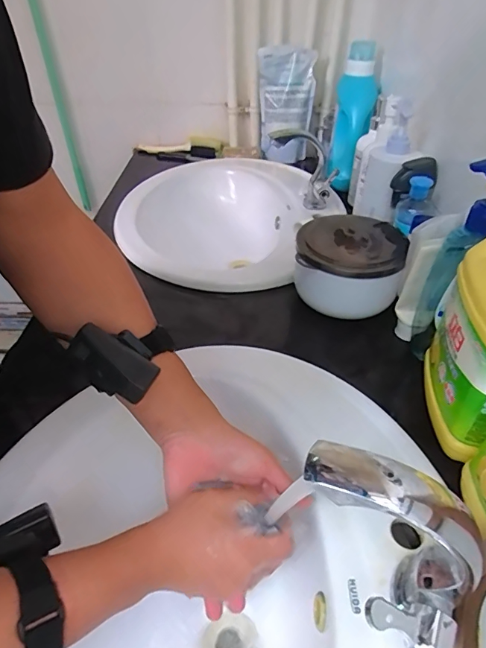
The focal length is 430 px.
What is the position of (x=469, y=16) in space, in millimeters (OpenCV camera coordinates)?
(440, -596, 839)

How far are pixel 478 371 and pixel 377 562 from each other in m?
0.184

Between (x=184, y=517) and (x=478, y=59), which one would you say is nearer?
(x=184, y=517)

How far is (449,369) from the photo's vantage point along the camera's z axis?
1.394 feet

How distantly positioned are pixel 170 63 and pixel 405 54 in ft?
1.951

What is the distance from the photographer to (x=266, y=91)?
1056 millimetres

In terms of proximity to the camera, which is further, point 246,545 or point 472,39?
point 472,39

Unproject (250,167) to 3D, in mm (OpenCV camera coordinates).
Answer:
(18, -398, 1103)

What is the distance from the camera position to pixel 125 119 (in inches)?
46.58

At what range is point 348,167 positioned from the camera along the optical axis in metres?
0.956

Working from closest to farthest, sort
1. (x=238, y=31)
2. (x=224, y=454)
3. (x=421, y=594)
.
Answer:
(x=421, y=594) → (x=224, y=454) → (x=238, y=31)

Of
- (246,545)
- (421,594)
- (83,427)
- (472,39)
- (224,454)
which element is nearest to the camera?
(421,594)

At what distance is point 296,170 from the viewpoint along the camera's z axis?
3.457 ft

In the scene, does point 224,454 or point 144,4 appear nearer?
point 224,454

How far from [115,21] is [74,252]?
103.0 centimetres

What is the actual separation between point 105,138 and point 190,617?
3.779 feet

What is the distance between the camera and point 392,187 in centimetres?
67.4

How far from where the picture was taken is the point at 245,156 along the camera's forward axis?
113.5 cm

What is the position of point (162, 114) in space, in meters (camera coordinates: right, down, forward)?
(-0.218, -0.566, 1.168)

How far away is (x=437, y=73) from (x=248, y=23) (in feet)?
1.511

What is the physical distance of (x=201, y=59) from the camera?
1.088 m

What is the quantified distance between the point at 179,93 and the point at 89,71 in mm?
239

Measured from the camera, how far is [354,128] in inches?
36.50
